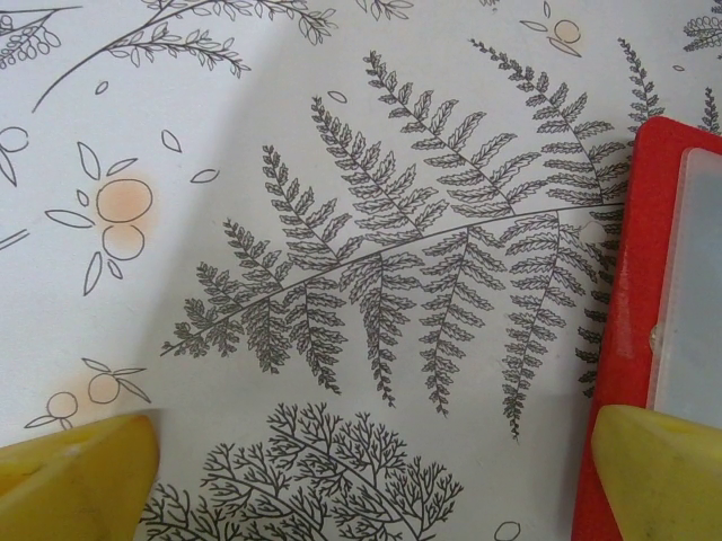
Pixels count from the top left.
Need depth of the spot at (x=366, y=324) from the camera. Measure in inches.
roughly 4.1in
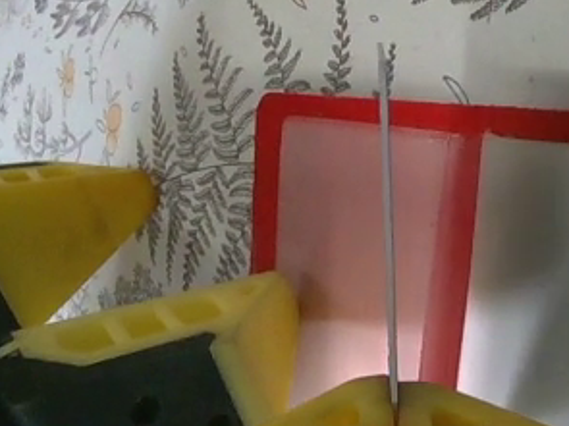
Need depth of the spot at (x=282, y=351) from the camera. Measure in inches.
roughly 7.0in
